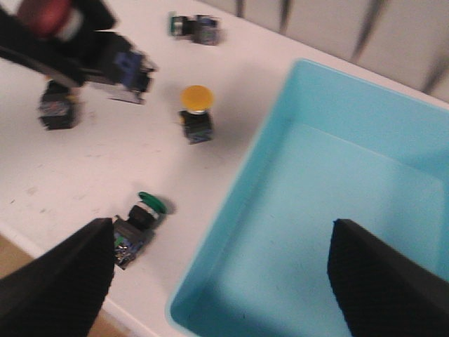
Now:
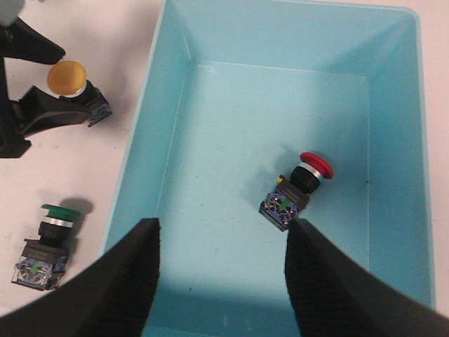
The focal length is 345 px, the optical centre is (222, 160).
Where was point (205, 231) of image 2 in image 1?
[269, 265]
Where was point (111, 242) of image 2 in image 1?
[211, 236]
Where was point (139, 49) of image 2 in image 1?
[248, 98]
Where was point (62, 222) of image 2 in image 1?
[151, 211]
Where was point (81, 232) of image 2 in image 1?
[159, 228]
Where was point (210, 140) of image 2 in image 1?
[292, 189]
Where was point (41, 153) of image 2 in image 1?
[144, 152]
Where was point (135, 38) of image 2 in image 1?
[247, 89]
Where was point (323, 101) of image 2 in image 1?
[398, 189]
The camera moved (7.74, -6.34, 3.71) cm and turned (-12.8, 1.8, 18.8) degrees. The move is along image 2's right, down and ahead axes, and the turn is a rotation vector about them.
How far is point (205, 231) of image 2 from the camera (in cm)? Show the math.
Match in image 1: (269, 265)
Lens distortion: small
Corrected for the turn = (269, 265) rotated by (12.8, -1.8, -18.8) degrees = (274, 168)
Disparity in x = 274 - 205 = 69 px
Pixels from centre = 274 - 222 = 52 px
Depth = (focal length * move right - pixels from centre * move ahead) / disparity = (345 * 7.74 - 52 * 3.71) / 69 = (2670.3 - 192.92) / 69 = 2477.38 / 69 = 35.9 cm
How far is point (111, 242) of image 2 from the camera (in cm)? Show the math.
Match in image 1: (211, 236)
Lens distortion: small
Corrected for the turn = (211, 236) rotated by (12.8, -1.8, -18.8) degrees = (213, 160)
Disparity in x = 213 - 111 = 102 px
Pixels from centre = 213 - 222 = -9 px
Depth = (focal length * move right - pixels from centre * move ahead) / disparity = (345 * 7.74 - (-9) * 3.71) / 102 = (2670.3 - (-33.39)) / 102 = 2703.69 / 102 = 26.5 cm
